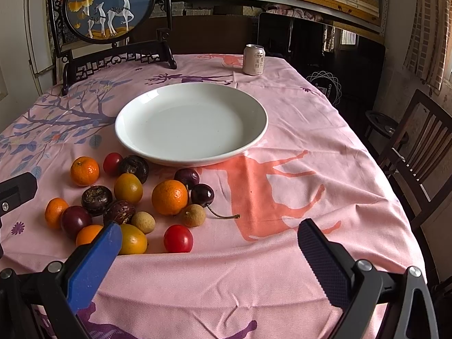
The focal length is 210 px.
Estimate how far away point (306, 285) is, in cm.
16.2
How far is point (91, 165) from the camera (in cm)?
25.7
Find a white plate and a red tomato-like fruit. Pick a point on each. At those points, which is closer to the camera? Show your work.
White plate: at (180, 123), depth ≈ 36.9 cm
Red tomato-like fruit: at (178, 238), depth ≈ 19.1 cm
Depths: 19.1 < 36.9
Closer to the camera: red tomato-like fruit
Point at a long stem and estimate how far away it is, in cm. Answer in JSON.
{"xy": [235, 216], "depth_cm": 23.6}
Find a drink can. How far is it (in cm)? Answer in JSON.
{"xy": [254, 54], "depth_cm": 55.3}
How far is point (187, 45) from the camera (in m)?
1.215
